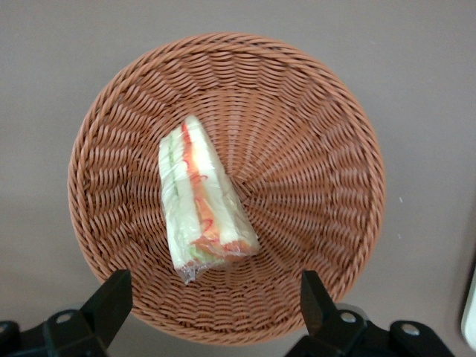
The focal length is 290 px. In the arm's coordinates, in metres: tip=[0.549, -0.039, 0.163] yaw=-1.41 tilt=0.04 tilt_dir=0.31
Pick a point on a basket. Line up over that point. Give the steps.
Basket: pixel (313, 148)
Where the gripper would land: (222, 253)
Offset right in the image ~ 0.089 m
Offset up in the image ~ 0.069 m
Image right, in the arm's axes = (cos(yaw), sin(yaw)) = (cos(-1.41), sin(-1.41)) = (0.160, -0.987)
Image up, in the arm's axes = (-sin(yaw), cos(yaw)) = (0.987, 0.160)
Move = offset right * image right + offset up * image up = 0.089 * (0.160, -0.987) + 0.069 * (0.987, 0.160) = (0.082, -0.077) m
New position = tip + move = (0.549, -0.039) + (0.082, -0.077) = (0.631, -0.116) m
Length of the move = sqrt(0.082**2 + (-0.077)**2) = 0.112 m
Lined up to begin with (within 0.02 m)? 0.112 >= 0.02, so no
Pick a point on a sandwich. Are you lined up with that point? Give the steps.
Sandwich: pixel (203, 201)
Where the gripper would land: (222, 253)
Offset right in the image ~ -0.014 m
Offset up in the image ~ 0.033 m
Image right, in the arm's axes = (cos(yaw), sin(yaw)) = (cos(-1.41), sin(-1.41)) = (0.160, -0.987)
Image up, in the arm's axes = (-sin(yaw), cos(yaw)) = (0.987, 0.160)
Move = offset right * image right + offset up * image up = -0.014 * (0.160, -0.987) + 0.033 * (0.987, 0.160) = (0.030, 0.019) m
New position = tip + move = (0.549, -0.039) + (0.030, 0.019) = (0.579, -0.020) m
Length of the move = sqrt(0.030**2 + 0.019**2) = 0.036 m
Lined up (within 0.02 m)? 0.036 >= 0.02, so no
